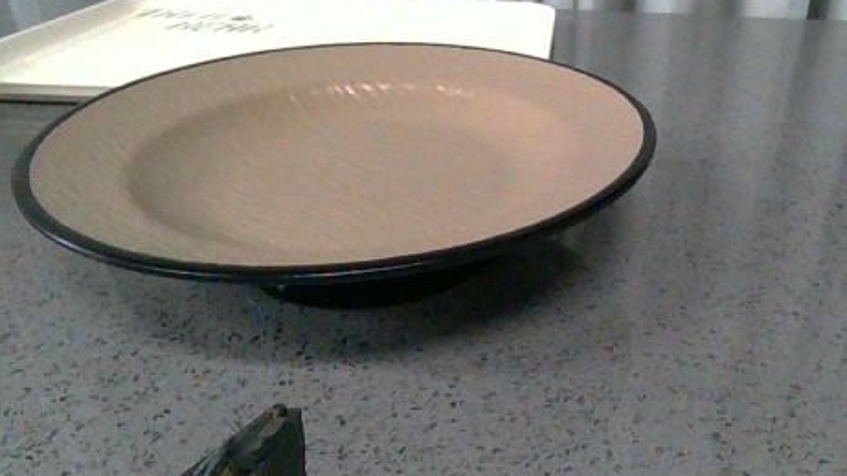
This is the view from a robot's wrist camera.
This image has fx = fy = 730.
1. Relative to my fingertips, how far to the side is the plate at 331,162?
Options: left: 93 mm | right: 93 mm
left: 93 mm
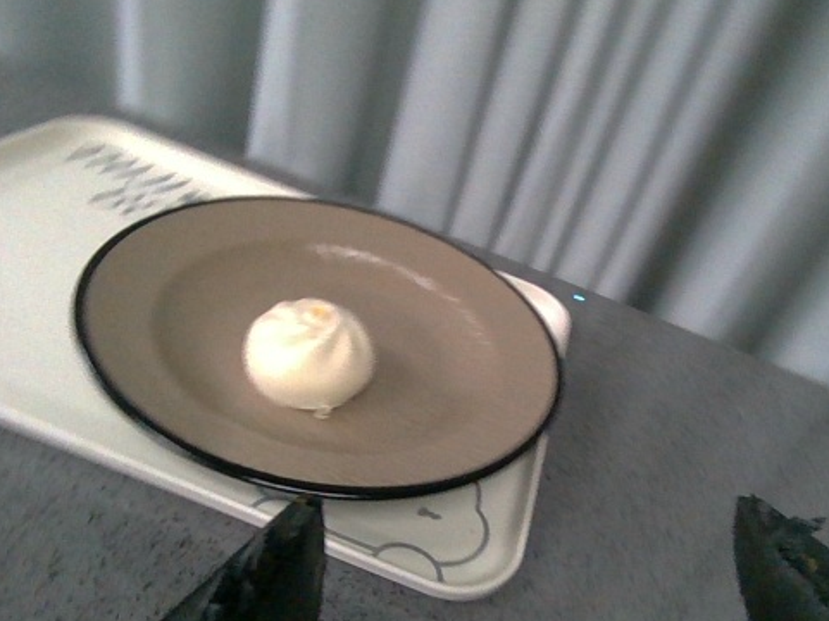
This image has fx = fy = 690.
2. Relative to my fingertips, how far to the side is the beige plate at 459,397?
Left: 10 mm
